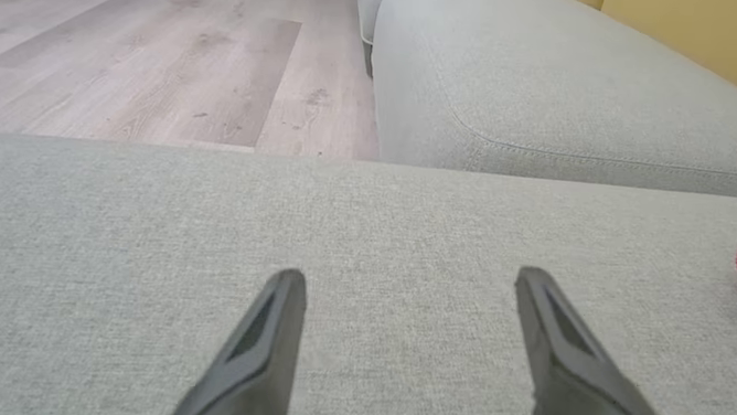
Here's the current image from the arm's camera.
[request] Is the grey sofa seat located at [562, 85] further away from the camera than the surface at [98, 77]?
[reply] No.
